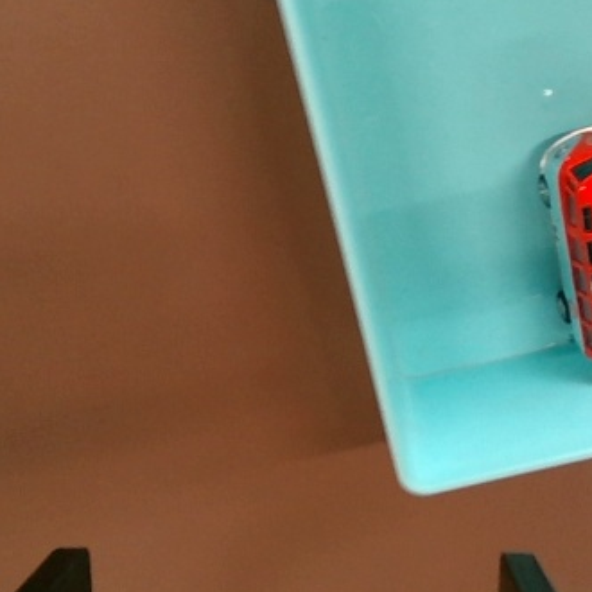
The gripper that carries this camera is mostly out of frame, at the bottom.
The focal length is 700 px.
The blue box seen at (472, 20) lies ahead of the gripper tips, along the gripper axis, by 211 mm.
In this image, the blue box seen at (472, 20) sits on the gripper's right.
